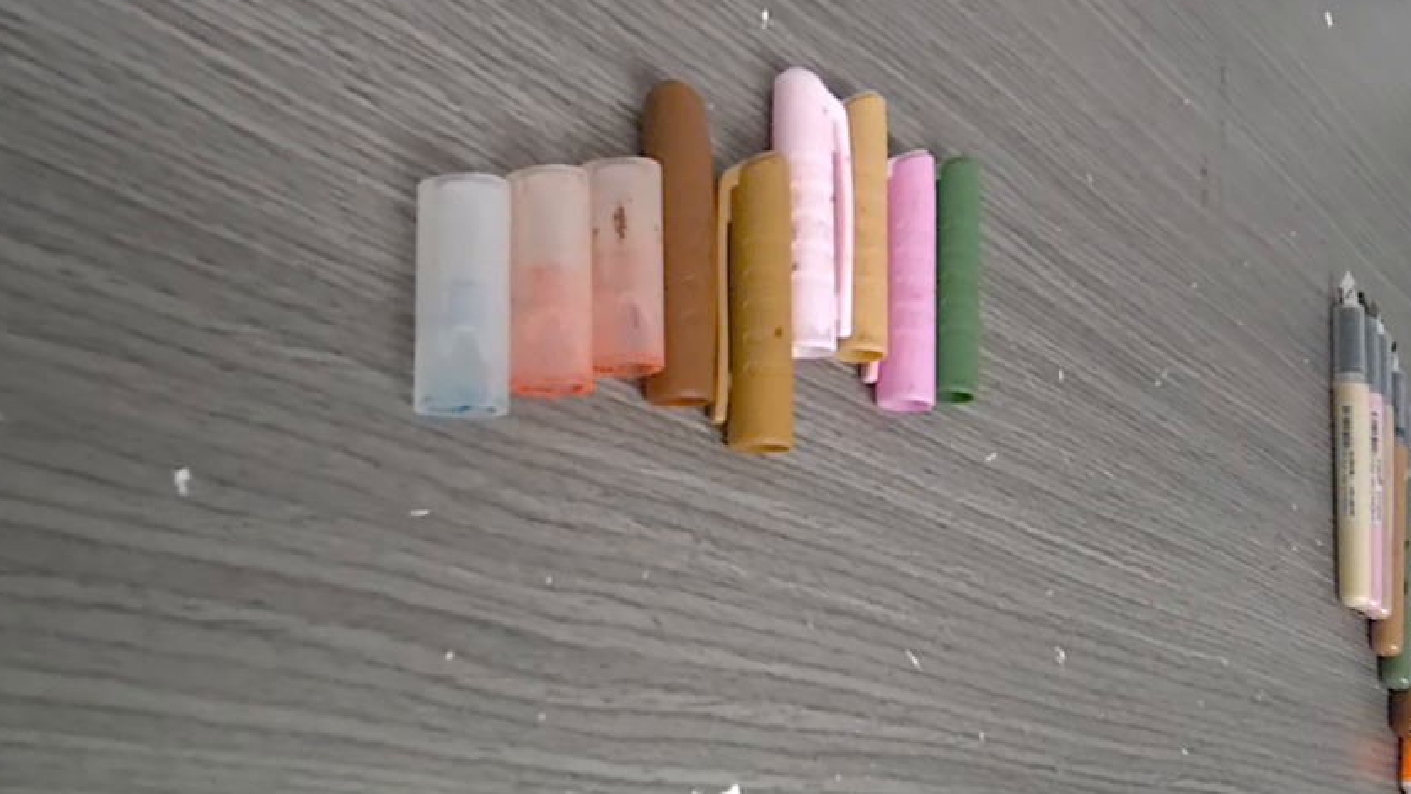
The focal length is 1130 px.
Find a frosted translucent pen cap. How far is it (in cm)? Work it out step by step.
Location: (464, 204)
Opposite edges: (461, 417), (466, 174)
Size in pixels = √((466 − 461)² + (417 − 174)²) = 243 px
Real size ≈ 3.7 cm
Distance = focal length × real size ÷ size in pixels = 1130 × 3.7 ÷ 243 = 17.2 cm
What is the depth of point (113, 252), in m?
0.159
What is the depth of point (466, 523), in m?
0.190
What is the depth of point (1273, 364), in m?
0.412
